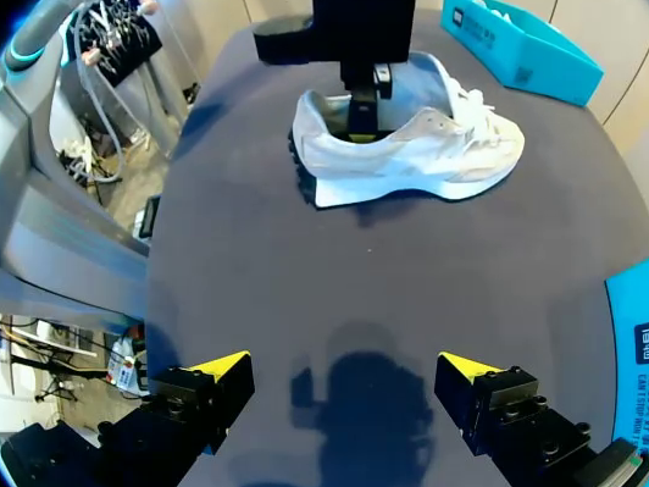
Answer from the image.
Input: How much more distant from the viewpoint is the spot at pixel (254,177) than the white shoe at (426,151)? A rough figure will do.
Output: 109 mm
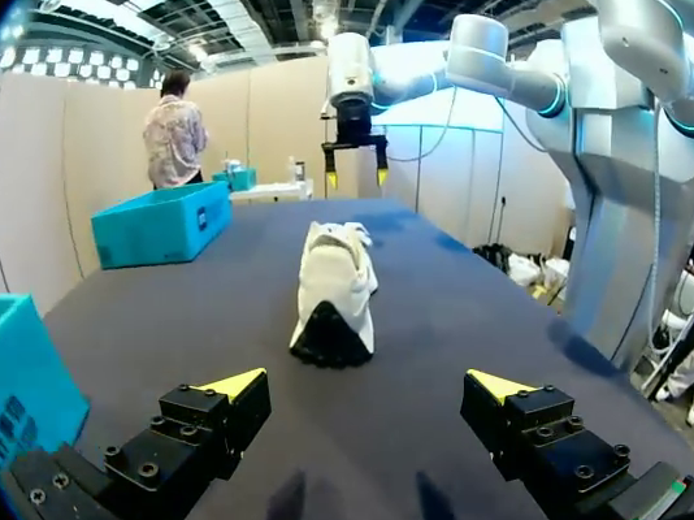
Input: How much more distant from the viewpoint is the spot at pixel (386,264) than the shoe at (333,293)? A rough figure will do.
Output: 274 mm
